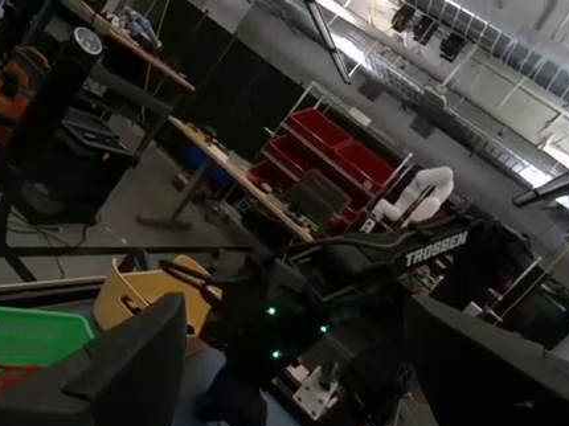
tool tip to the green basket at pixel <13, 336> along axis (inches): 9.7
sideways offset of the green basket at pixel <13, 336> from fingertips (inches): left by 9.5
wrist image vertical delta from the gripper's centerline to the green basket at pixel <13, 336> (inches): down by 6.4
